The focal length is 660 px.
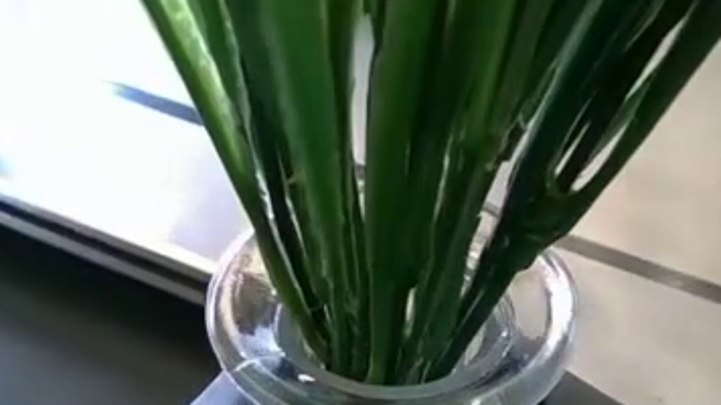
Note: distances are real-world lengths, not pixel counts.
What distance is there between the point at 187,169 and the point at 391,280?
1835 millimetres

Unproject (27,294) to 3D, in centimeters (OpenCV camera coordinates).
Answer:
(-15.9, 4.4, 30.6)

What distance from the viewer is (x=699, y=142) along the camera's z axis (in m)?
2.39

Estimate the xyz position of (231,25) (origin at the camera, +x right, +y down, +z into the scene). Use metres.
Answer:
(-0.013, -0.018, 0.068)

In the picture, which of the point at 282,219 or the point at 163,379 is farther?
the point at 163,379

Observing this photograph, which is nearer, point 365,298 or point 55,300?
point 365,298

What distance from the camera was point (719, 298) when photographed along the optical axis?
1.74 meters

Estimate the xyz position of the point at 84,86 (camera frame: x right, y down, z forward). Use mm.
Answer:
(-871, -364, 2089)

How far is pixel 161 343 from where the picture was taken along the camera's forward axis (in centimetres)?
29.6

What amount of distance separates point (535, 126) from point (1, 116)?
6.983ft

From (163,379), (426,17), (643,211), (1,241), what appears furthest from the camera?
(643,211)

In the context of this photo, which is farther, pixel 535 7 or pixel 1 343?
pixel 1 343

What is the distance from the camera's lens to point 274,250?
8.0 centimetres

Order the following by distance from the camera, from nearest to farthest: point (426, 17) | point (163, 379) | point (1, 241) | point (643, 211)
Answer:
point (426, 17), point (163, 379), point (1, 241), point (643, 211)

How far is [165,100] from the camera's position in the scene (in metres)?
2.10

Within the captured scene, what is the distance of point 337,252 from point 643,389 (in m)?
1.58

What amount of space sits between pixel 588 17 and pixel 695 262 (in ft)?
6.58

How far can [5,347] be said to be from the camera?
0.923 ft

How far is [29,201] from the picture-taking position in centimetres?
34.0

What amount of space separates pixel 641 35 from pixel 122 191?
1789mm

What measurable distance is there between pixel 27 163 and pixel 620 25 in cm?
193.2

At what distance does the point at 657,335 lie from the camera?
1.60 meters

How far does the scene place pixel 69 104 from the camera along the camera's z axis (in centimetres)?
199.9
